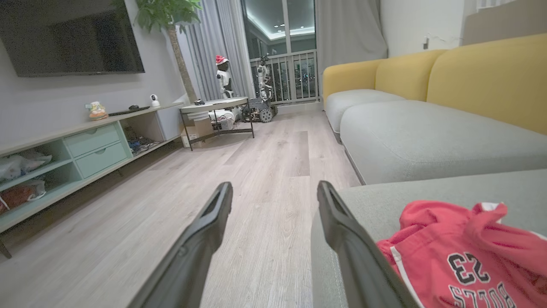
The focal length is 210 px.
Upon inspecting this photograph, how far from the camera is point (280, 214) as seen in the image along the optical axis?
1059 mm

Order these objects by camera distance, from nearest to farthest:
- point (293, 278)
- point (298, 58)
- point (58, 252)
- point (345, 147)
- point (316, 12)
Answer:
point (293, 278) → point (58, 252) → point (345, 147) → point (316, 12) → point (298, 58)

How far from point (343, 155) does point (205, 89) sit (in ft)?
9.45

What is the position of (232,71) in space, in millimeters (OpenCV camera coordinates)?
(-714, -1442, 3725)

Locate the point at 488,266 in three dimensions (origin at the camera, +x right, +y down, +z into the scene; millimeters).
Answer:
(223, 116, 213)

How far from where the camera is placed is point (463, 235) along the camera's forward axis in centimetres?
23.4

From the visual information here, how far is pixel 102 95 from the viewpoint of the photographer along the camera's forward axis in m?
1.94

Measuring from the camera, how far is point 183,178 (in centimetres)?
166.2

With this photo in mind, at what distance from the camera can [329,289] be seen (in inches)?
12.54

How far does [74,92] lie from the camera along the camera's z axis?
67.15 inches

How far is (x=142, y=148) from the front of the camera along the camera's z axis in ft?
6.52

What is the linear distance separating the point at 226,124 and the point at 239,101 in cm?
87.0

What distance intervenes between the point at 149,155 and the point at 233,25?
2.50m

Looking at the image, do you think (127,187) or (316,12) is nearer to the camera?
(127,187)

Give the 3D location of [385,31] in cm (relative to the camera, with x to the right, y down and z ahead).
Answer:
(161.7, -177.1, 304.5)

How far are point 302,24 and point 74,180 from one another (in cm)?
372.2

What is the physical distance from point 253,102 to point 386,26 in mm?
2193

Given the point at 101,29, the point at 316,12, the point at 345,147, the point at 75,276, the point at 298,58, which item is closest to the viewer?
the point at 75,276

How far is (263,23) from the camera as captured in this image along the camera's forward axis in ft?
12.13

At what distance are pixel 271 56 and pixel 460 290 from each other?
4098mm

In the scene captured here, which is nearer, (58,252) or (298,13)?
(58,252)

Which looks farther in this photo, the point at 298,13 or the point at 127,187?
the point at 298,13

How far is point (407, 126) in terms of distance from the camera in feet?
3.03
